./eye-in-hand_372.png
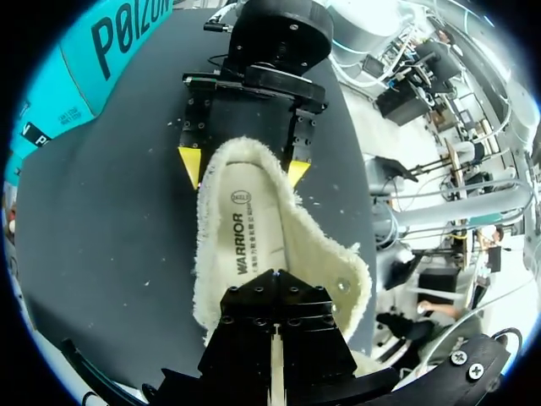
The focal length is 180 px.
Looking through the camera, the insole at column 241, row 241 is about 14.5 cm away.
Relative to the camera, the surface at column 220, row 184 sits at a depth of 14.6 cm.
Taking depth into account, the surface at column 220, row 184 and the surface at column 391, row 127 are 242.8 cm apart.
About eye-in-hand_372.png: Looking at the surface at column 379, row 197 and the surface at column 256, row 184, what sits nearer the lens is the surface at column 256, row 184.
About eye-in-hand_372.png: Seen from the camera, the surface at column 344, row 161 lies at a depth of 24.2 cm.
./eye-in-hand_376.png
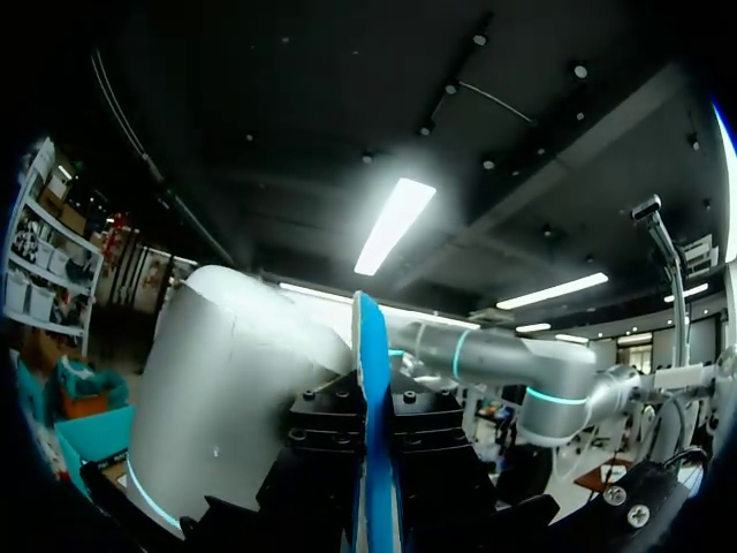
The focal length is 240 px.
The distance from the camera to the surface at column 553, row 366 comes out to 30.5 cm.
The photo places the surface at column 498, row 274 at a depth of 352.7 cm.
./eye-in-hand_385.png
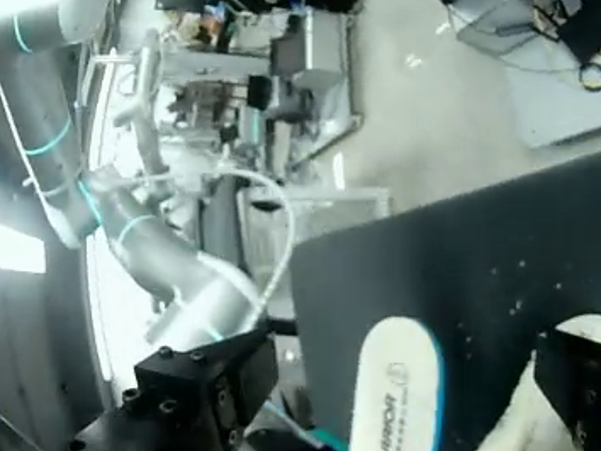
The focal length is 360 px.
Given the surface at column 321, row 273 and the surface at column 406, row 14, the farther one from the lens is the surface at column 406, row 14.
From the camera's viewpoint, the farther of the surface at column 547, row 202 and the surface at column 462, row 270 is the surface at column 462, row 270.
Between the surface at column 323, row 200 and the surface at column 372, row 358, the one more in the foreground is the surface at column 372, row 358.
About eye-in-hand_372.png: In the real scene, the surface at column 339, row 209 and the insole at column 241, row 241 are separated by 13.7 cm, point to point.
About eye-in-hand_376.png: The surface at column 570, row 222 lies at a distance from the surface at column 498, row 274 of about 156.1 cm.
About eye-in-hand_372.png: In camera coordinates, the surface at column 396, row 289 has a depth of 129.5 cm.
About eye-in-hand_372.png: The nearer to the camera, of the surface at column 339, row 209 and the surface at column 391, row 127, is the surface at column 339, row 209.
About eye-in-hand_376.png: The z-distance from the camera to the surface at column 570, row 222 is 211.6 cm.
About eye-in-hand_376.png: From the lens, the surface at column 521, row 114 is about 129.3 cm away.
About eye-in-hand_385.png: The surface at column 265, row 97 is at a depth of 231.6 cm.
